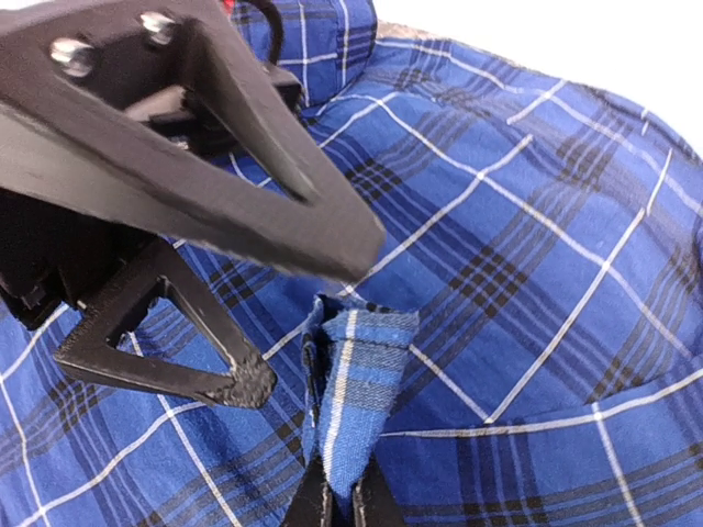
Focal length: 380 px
How far into the scene is pixel [167, 35], counting from the camera?
1: 0.063 metres 2: 0.104 metres

1

How far into the scene is pixel [472, 51], counting from the camera?
1: 0.329 metres 2: 0.519 metres

1

How far into the scene is pixel [209, 49], counting from the camera?
1: 0.069 metres 2: 0.125 metres

1

How far into the scene is pixel [539, 272], counting from the camera?
1: 0.512 metres 2: 0.325 metres 3: 0.206 metres

3

How far into the scene is pixel [404, 204], counting from the camera?
1: 0.840 metres 2: 0.243 metres 3: 0.452 metres

2

How far into the scene is pixel [408, 120], counting from the camera?
1: 2.471 metres 2: 1.192 metres 3: 0.575 metres 4: 0.277 metres

4

How far does the camera sit from pixel [385, 261]?
1: 0.100 metres 2: 0.223 metres 3: 0.150 metres 4: 0.333 metres

2

